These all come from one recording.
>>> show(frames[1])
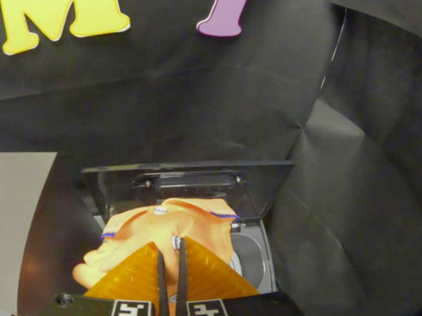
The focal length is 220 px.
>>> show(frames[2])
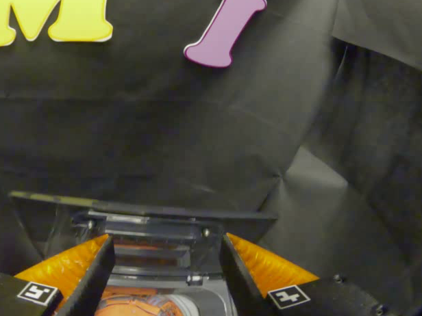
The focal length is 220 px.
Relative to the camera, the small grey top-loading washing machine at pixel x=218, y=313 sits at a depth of 34 cm.
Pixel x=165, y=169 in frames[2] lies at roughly 73 cm from the camera.
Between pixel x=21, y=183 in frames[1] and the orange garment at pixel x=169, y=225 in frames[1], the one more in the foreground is the orange garment at pixel x=169, y=225 in frames[1].
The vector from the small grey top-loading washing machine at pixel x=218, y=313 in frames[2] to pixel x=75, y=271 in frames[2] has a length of 41 cm.
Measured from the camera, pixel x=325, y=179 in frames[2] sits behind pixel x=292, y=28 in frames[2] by 12 cm.
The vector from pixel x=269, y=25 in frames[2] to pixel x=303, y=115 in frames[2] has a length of 31 cm.
